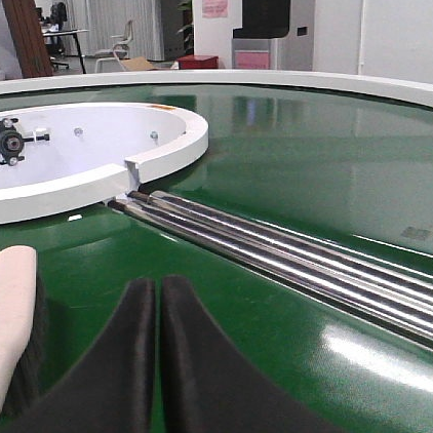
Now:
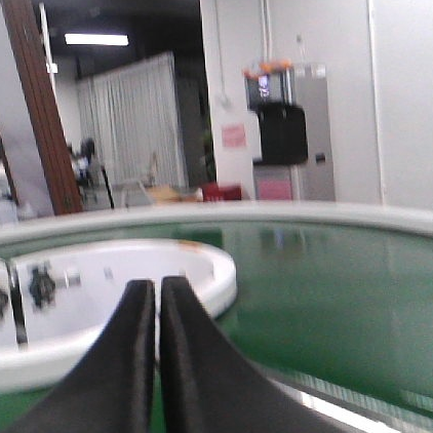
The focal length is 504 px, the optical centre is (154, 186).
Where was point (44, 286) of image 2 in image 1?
[11, 140]
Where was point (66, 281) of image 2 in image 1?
[34, 136]
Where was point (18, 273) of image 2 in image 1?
out of view
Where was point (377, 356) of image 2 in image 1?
[335, 203]
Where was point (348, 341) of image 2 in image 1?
[309, 190]
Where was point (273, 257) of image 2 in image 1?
[244, 119]
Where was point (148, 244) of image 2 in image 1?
[119, 103]
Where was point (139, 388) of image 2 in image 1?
on the gripper
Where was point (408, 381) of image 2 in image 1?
[363, 223]
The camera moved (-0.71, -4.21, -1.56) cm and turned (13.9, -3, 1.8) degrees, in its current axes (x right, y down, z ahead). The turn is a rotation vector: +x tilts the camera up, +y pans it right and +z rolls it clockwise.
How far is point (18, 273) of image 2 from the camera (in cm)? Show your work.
Same point in image 1: out of view, so can't triangulate
Depth by eye ~ 110.6 cm
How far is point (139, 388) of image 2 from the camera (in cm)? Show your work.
Same point in image 1: it moves with the camera, so can't triangulate
Depth by eye ~ 7.3 cm
